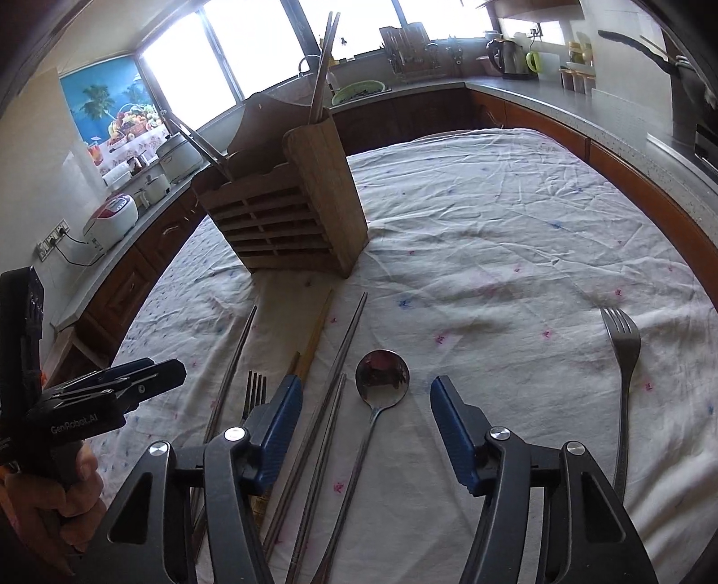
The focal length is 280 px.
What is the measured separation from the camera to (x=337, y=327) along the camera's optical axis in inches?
8.54

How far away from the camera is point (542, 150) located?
328mm

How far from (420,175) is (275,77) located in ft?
6.57

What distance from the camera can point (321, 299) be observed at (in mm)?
243

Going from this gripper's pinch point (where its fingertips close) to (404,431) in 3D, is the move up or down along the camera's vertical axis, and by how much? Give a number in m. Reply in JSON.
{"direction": "down", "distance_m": 0.035}

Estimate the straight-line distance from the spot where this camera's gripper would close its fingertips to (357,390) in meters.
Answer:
0.05

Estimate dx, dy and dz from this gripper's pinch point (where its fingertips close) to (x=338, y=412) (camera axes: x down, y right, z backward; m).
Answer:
(0.030, -0.018, -0.039)

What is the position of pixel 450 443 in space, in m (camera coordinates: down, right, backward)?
(0.049, 0.031, -0.088)

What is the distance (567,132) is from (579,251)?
427 millimetres

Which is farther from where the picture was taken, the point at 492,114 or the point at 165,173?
the point at 165,173

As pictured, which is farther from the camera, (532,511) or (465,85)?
(465,85)

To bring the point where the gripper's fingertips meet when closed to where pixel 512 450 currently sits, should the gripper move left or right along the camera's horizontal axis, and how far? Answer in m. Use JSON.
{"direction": "right", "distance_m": 0.043}

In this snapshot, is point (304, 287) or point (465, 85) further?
point (465, 85)

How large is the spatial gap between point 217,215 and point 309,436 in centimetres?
23.5

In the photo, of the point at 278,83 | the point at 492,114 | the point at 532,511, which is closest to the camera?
the point at 532,511

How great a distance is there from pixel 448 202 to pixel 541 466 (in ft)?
0.94

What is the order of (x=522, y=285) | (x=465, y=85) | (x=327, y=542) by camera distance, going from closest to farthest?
(x=327, y=542), (x=522, y=285), (x=465, y=85)

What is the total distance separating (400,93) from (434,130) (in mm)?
249

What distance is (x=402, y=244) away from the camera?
261 mm

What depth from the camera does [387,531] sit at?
0.362 feet

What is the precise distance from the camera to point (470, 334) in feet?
0.58

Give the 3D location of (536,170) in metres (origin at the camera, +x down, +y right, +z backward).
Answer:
(-0.188, 0.234, -0.290)

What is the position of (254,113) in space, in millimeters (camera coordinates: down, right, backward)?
(-193, -110, -208)

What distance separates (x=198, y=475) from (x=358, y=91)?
173.1 centimetres

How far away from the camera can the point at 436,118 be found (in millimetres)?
1050

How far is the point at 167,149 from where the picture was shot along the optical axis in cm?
117.4

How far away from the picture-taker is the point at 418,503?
11.7 cm
